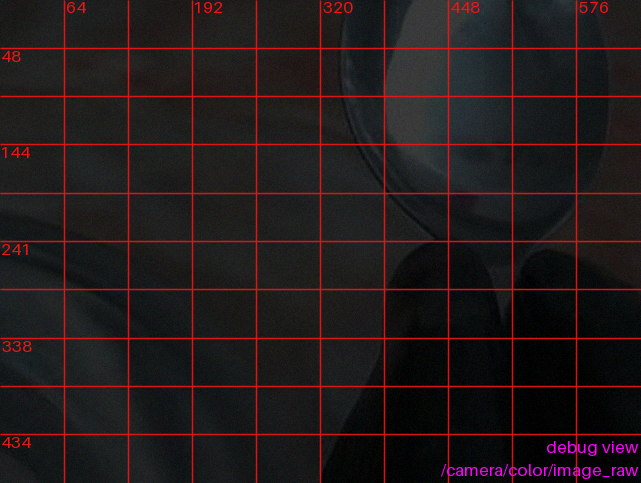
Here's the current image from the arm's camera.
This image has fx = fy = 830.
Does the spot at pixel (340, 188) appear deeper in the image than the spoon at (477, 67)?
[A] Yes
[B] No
A
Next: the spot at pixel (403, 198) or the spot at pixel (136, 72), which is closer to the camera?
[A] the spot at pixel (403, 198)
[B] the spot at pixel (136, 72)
A
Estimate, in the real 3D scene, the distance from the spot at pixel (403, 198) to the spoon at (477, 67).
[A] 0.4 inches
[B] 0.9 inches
B
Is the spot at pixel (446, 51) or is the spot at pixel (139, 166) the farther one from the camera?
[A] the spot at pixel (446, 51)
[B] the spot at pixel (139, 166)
B
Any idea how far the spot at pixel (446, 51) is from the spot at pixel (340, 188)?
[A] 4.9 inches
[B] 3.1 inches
A
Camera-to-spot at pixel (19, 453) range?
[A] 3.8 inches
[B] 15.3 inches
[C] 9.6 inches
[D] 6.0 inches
D
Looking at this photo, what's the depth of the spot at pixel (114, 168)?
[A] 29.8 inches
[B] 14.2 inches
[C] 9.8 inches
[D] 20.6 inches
C
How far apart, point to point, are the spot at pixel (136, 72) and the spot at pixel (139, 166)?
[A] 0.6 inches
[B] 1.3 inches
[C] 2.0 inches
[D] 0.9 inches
C
